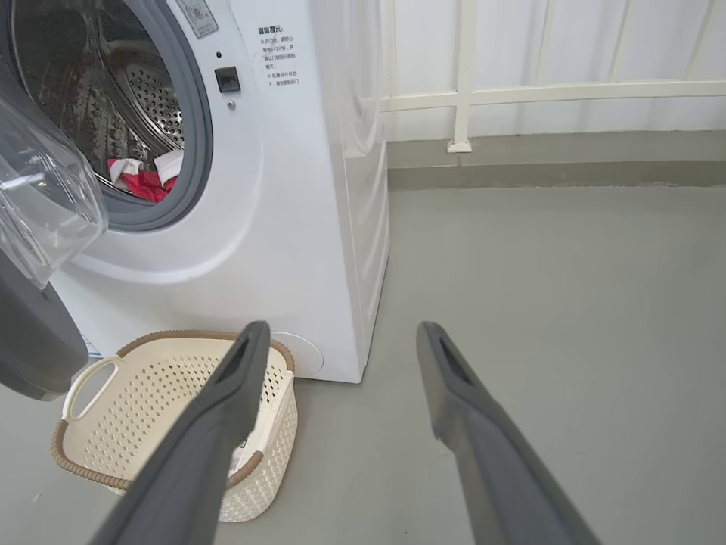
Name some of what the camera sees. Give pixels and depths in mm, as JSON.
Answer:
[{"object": "white railing", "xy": [565, 91], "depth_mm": 1106}]

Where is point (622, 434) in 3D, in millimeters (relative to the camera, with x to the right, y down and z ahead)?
(349, 218, 520)

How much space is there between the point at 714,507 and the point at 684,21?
119.6cm

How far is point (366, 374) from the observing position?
0.637 meters

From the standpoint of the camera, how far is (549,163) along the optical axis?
1096 mm

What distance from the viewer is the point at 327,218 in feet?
1.368

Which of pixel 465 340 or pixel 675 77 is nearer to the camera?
pixel 465 340

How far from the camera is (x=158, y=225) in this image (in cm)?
48.4

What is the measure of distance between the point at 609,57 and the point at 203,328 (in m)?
1.300

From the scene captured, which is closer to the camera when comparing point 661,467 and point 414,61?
point 661,467

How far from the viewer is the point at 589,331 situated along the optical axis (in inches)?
26.59

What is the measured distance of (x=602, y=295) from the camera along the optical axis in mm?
747

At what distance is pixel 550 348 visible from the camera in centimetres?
65.1

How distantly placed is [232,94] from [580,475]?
1.983ft

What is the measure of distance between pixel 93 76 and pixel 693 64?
149.2cm

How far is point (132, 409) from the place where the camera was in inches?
21.24

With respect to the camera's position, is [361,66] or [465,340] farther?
[465,340]

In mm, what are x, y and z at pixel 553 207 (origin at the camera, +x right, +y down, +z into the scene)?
(510, -173, 1039)
